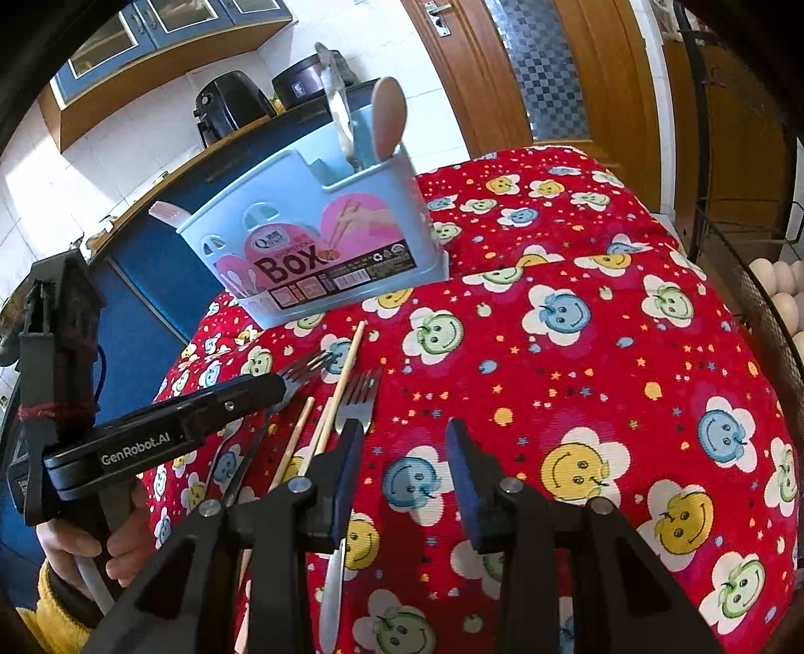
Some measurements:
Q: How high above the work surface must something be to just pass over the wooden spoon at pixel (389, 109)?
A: It reaches 13.7 centimeters.
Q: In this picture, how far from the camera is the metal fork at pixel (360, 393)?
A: About 18.1 centimeters from the camera.
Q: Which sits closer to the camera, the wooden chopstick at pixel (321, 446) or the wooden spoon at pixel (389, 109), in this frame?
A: The wooden spoon is the nearer one.
